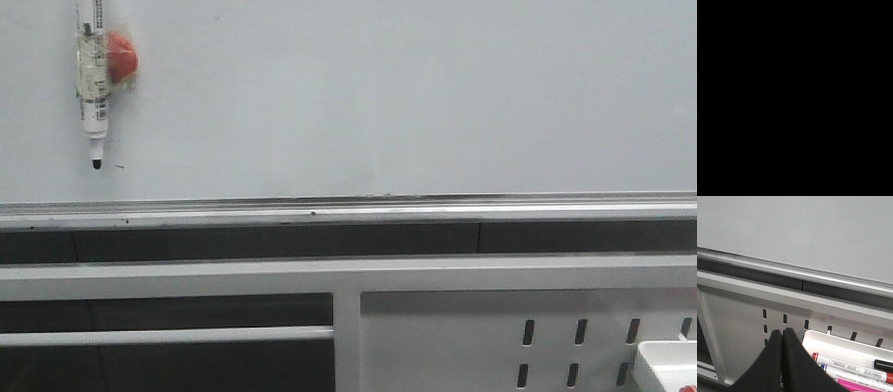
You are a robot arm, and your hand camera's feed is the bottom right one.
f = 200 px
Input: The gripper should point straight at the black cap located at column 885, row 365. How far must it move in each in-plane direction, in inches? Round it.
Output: 6 to the right and 6 down
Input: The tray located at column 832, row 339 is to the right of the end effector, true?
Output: Yes.
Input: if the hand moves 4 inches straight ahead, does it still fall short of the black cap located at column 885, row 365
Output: Yes.
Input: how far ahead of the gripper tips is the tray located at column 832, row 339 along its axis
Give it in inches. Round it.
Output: 8
